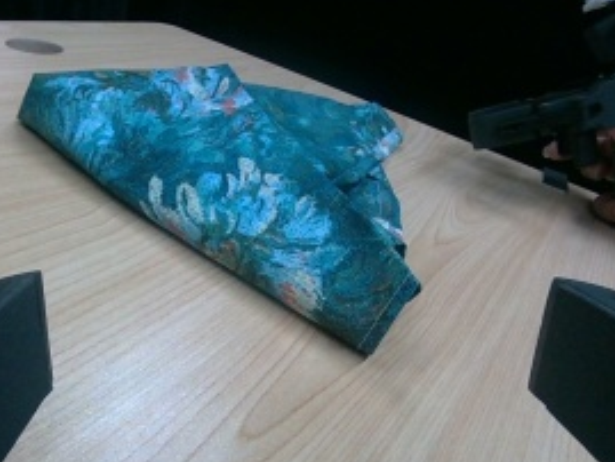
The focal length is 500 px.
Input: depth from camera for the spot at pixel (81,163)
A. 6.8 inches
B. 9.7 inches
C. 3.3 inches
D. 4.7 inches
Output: B. 9.7 inches
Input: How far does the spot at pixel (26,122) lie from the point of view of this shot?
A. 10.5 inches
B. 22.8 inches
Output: A. 10.5 inches
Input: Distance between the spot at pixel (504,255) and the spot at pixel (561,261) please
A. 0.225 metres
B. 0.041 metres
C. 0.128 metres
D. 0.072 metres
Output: B. 0.041 metres
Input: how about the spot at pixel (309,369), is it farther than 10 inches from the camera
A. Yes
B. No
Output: B. No
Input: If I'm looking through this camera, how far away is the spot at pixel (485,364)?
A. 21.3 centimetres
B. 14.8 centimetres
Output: A. 21.3 centimetres
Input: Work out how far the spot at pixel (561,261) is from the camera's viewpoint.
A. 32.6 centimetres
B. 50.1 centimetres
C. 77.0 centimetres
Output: A. 32.6 centimetres
